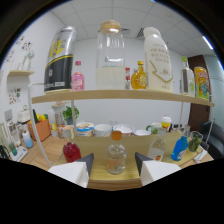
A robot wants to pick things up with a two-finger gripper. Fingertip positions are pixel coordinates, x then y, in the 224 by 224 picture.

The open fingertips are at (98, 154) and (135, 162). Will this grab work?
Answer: Yes

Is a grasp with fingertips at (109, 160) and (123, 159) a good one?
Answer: No

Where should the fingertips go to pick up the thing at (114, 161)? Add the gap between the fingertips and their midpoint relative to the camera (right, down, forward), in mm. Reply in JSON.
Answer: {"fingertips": [[101, 157], [130, 158]], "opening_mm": 58, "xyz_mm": [8, 91, 155]}

